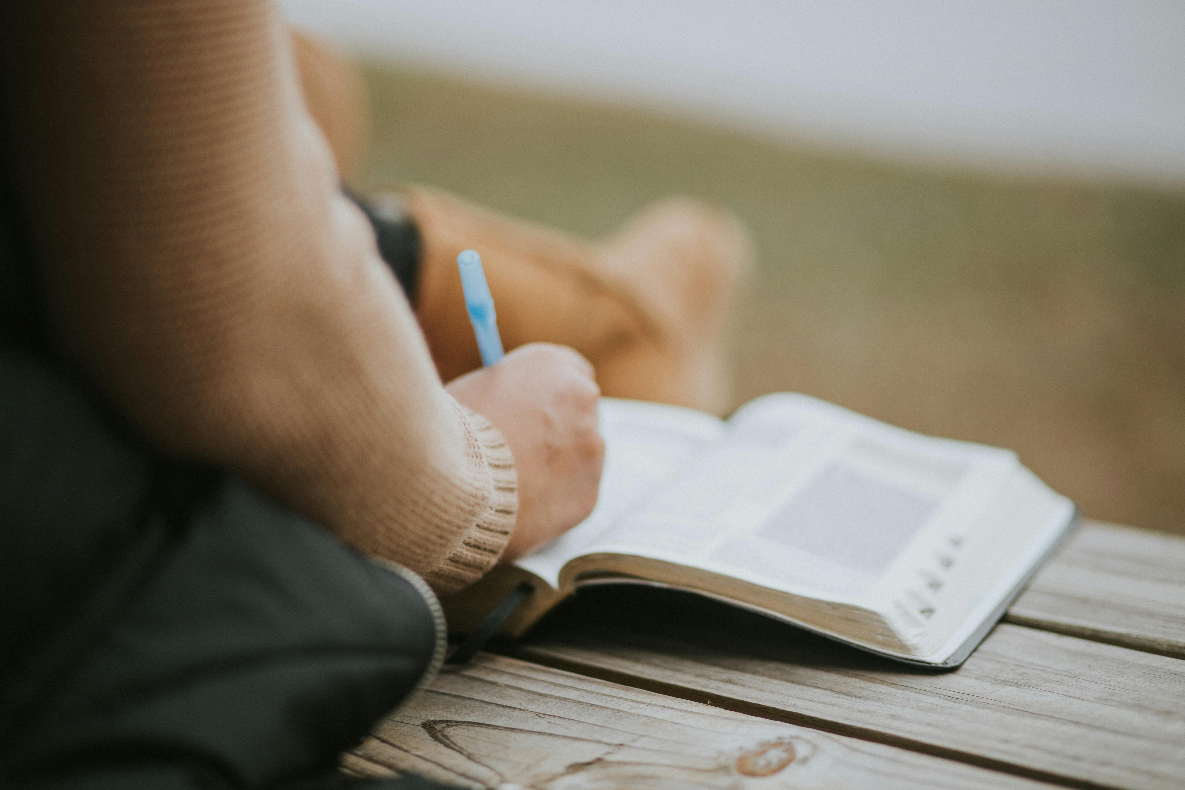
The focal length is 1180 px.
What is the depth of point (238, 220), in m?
0.40
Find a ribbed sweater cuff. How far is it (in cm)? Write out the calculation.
Location: (491, 518)
Endpoints: (467, 584), (495, 428)
Size in pixels = sqrt((495 - 467)^2 + (584 - 428)^2) = 158 px
Real size ≈ 6.9 cm
Depth = focal length * real size / size in pixels = 1180 * 6.9 / 158 = 51.5 cm
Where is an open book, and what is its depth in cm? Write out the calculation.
Location: (800, 526)
Endpoints: (449, 597), (1065, 531)
Size in pixels = sqrt((1065 - 449)^2 + (597 - 531)^2) = 620 px
Real size ≈ 32.0 cm
Depth = focal length * real size / size in pixels = 1180 * 32.0 / 620 = 60.9 cm
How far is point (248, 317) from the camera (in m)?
0.41
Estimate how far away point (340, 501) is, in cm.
44.3
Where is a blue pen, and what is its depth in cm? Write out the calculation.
Location: (480, 307)
Endpoints: (466, 250), (494, 364)
Size in pixels = sqrt((494 - 466)^2 + (364 - 250)^2) = 117 px
Real size ≈ 5.8 cm
Depth = focal length * real size / size in pixels = 1180 * 5.8 / 117 = 58.5 cm
